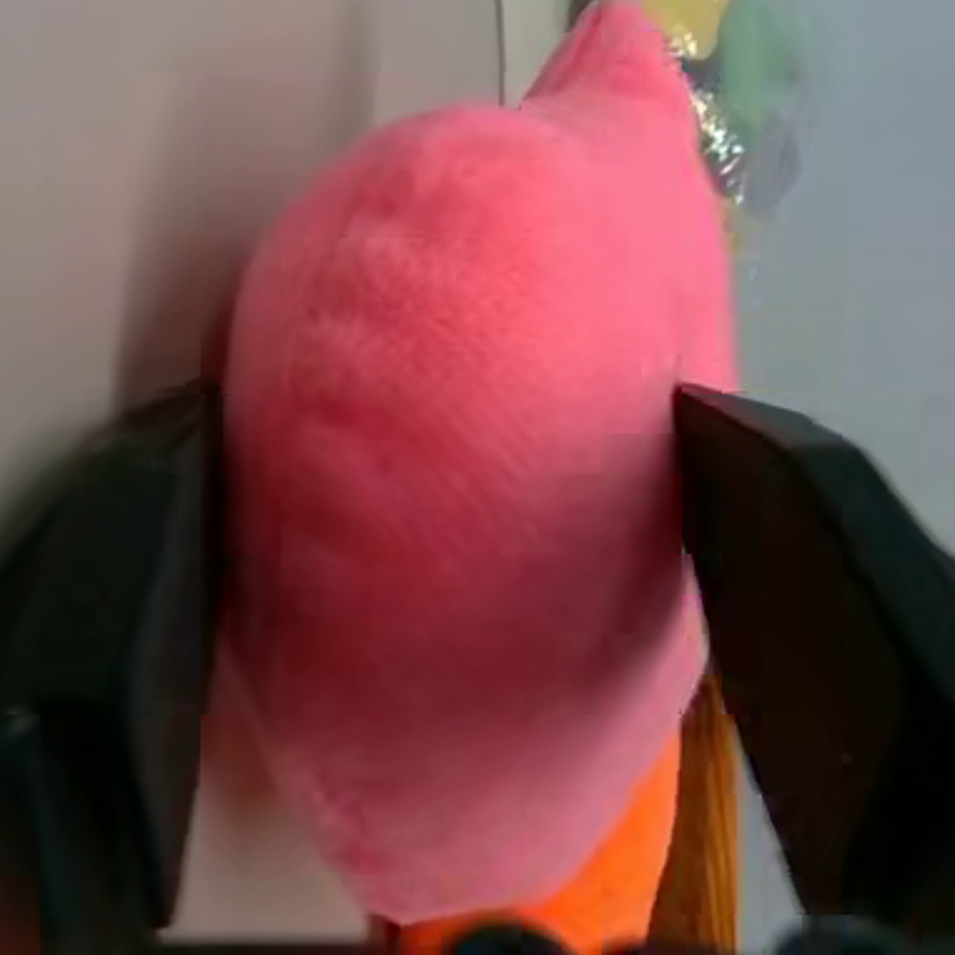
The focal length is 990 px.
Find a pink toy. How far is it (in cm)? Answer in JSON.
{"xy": [480, 304], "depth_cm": 8.3}
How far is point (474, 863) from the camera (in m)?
0.09
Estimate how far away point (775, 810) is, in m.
0.08
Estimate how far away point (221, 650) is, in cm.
9.4
